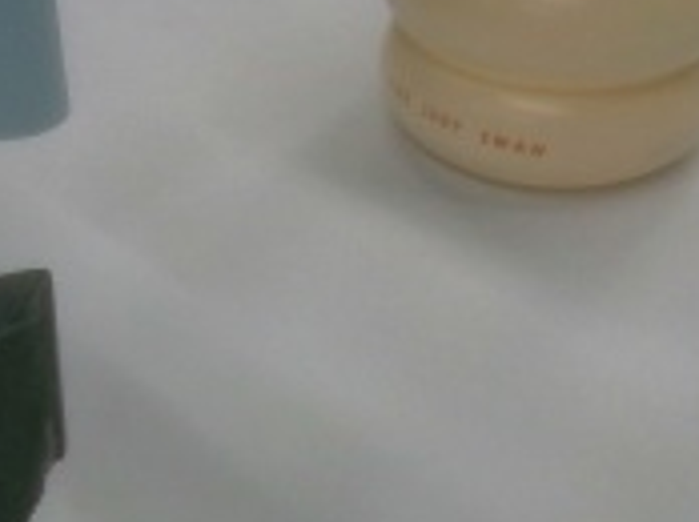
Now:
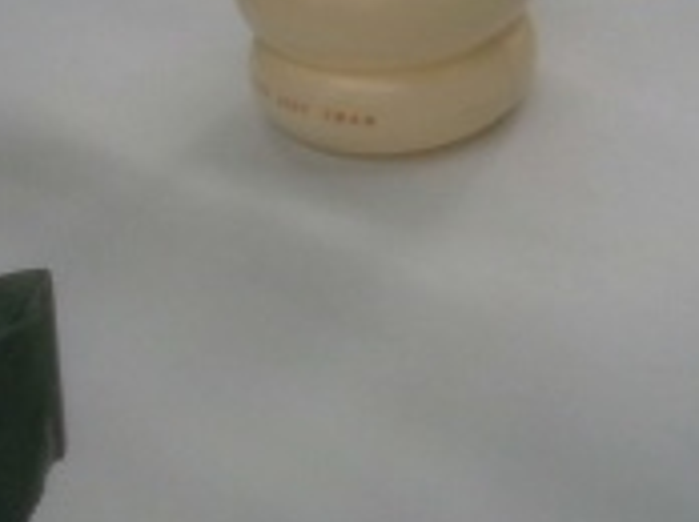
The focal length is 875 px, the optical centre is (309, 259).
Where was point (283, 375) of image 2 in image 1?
[425, 470]
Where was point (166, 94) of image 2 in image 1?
[271, 81]
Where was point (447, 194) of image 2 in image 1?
[615, 245]
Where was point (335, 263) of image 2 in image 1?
[483, 323]
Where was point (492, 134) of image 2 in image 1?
[663, 172]
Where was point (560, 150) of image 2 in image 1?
out of view
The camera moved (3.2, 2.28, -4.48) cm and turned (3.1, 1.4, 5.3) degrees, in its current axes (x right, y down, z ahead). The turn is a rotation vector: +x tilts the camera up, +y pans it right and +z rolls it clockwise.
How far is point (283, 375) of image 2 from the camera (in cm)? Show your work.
In image 1: (425, 470)
Lens distortion: small
With the camera's turn undone = (425, 470) rotated by (-3.1, -1.4, -5.3) degrees = (426, 509)
Parallax in x = 426 − 283 = 143 px
Pixels from centre = 426 − 309 = 117 px
Depth = (focal length × move right − pixels from centre × move ahead) / parallax = (875 × 3.2 − 117 × (-4.48)) / 143 = (2800 − (-524.16)) / 143 = 3324.16 / 143 = 23.2 cm
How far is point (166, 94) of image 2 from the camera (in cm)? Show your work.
In image 1: (271, 81)
Lens distortion: small
With the camera's turn undone = (271, 81) rotated by (-3.1, -1.4, -5.3) degrees = (236, 135)
Parallax in x = 236 − 166 = 70 px
Pixels from centre = 236 − 309 = -73 px
Depth = (focal length × move right − pixels from centre × move ahead) / parallax = (875 × 3.2 − (-73) × (-4.48)) / 70 = (2800 − 327.04) / 70 = 2472.96 / 70 = 35.3 cm
